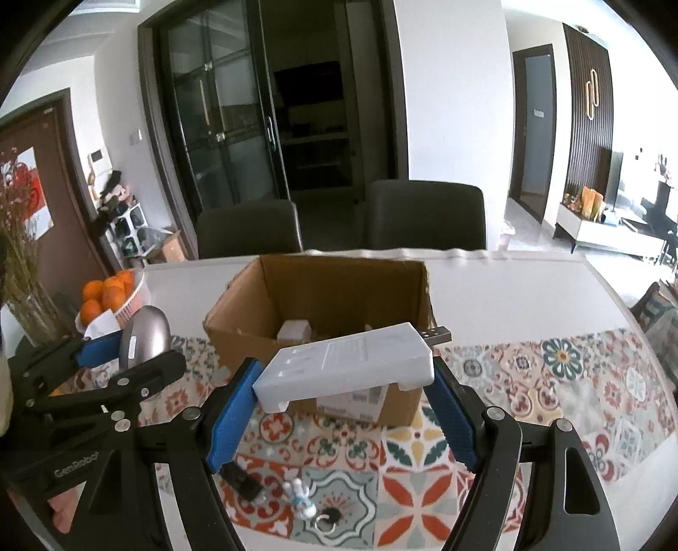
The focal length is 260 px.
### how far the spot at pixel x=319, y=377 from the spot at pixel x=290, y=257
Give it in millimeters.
around 275 millimeters

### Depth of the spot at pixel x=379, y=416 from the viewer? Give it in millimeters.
around 278 millimeters

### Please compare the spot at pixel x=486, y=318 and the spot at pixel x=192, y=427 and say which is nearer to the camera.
the spot at pixel x=192, y=427

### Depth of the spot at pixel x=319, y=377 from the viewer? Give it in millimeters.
around 96 millimeters

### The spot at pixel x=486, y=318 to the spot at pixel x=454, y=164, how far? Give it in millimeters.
around 1119 millimeters

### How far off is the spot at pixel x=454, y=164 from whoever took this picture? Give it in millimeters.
around 1192 millimeters

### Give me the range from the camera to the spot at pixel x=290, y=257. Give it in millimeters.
around 352 millimeters

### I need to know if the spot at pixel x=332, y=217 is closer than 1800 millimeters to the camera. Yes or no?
no

